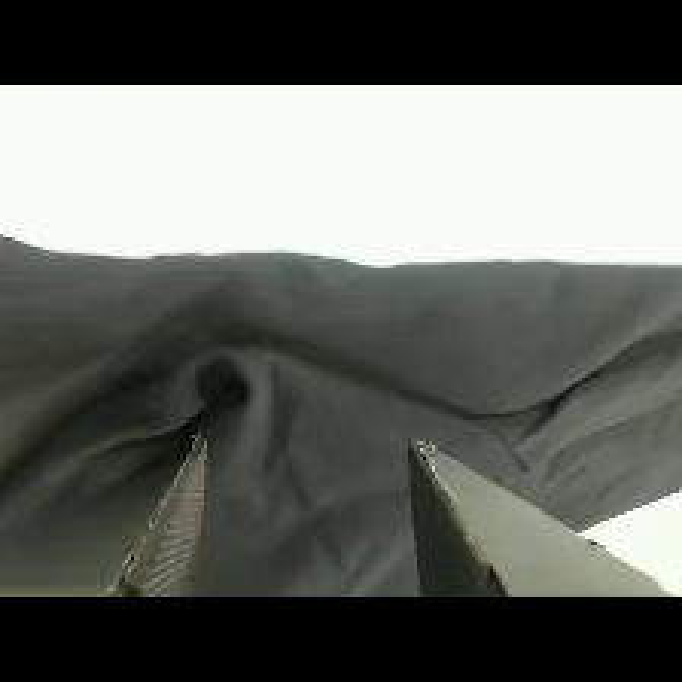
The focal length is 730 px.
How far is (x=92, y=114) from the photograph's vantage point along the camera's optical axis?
0.597 ft

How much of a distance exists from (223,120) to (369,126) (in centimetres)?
5.1

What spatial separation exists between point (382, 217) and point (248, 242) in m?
0.053

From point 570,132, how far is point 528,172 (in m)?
0.031

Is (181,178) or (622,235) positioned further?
(622,235)

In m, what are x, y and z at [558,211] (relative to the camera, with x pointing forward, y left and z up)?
(0.321, -0.106, 0.062)

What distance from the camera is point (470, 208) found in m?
0.280

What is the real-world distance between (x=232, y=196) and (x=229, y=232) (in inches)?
0.42

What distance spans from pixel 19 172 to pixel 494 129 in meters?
0.169

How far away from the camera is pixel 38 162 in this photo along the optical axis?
178 mm

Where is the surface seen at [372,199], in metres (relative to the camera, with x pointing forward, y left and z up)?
(0.250, -0.019, 0.053)

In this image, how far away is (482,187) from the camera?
27.8 cm

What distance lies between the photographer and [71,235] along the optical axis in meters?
0.190

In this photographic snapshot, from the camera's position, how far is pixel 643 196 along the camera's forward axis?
0.360m

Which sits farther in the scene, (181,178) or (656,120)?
(656,120)

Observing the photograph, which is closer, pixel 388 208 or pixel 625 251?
pixel 388 208

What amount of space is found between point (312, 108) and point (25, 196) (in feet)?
0.281

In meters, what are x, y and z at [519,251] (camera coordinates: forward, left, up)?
(0.316, -0.087, 0.044)

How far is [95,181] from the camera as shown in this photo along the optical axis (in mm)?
186

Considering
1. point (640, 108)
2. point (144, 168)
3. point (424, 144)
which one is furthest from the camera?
point (640, 108)

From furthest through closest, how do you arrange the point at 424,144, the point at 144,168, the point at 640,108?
the point at 640,108 → the point at 424,144 → the point at 144,168

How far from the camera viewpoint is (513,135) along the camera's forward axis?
0.275 m

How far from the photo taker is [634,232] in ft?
1.196
